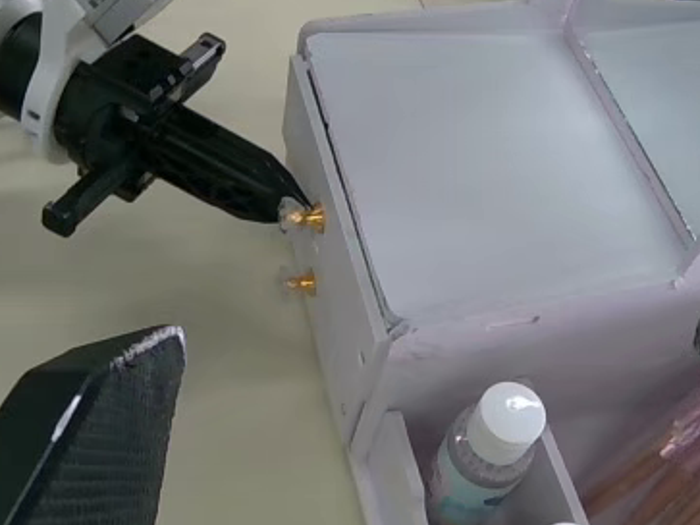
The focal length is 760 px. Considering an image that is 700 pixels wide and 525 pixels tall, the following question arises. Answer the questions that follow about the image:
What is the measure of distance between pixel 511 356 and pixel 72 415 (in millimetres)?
232

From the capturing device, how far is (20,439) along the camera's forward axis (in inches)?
2.59

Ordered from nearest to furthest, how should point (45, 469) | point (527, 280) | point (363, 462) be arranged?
1. point (45, 469)
2. point (527, 280)
3. point (363, 462)

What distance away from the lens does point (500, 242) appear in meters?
0.283

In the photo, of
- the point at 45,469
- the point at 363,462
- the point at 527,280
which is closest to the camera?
the point at 45,469

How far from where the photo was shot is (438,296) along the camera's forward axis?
10.36 inches

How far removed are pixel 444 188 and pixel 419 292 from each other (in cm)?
5.3

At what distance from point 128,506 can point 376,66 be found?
0.279 meters

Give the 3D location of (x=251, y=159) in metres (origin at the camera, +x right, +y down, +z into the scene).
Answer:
(-0.042, -0.044, 0.325)

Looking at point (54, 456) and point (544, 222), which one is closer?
point (54, 456)

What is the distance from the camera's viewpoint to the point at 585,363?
307 millimetres

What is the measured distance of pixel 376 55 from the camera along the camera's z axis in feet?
1.109

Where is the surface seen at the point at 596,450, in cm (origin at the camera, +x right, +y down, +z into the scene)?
(11.6, 8.8, 34.8)

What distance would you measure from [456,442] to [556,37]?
208mm

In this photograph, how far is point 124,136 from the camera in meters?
0.312

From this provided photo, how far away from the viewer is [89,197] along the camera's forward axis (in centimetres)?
29.9

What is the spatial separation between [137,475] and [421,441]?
0.245 meters

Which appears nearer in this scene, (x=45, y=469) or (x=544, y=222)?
(x=45, y=469)

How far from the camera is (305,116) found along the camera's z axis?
327mm

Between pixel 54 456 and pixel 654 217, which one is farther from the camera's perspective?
pixel 654 217

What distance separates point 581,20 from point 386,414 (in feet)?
0.686

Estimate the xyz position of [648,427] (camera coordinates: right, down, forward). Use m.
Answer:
(0.135, 0.075, 0.335)

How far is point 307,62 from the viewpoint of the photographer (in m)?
0.334
